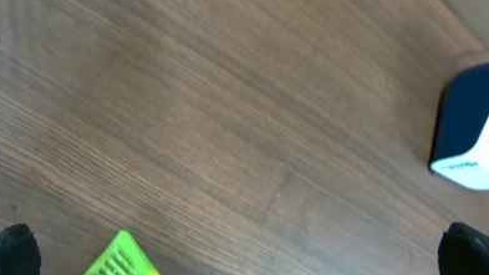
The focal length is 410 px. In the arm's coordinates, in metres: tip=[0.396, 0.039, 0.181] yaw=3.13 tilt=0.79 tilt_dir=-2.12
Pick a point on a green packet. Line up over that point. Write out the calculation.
Green packet: pixel (122, 274)
Spot straight below the gripper: (101, 205)
Error right in the image ~ 0.008 m
Error up in the image ~ -0.038 m
Image right, in the arm's axes = (cos(yaw), sin(yaw)) = (cos(3.13), sin(3.13)) = (-1.000, 0.012)
Image up, in the arm's axes = (-sin(yaw), cos(yaw)) = (-0.012, -1.000)
Move = error right * image right + error up * image up = 0.008 * (-1.000, 0.012) + (-0.038) * (-0.012, -1.000) = (-0.008, 0.038) m
New position = tip + move = (0.396, 0.039) + (-0.008, 0.038) = (0.388, 0.077) m
Distance to move = sqrt((-0.008)**2 + 0.038**2) = 0.039 m
Lined up before the move (within 0.02 m)? 0.039 >= 0.02, so no
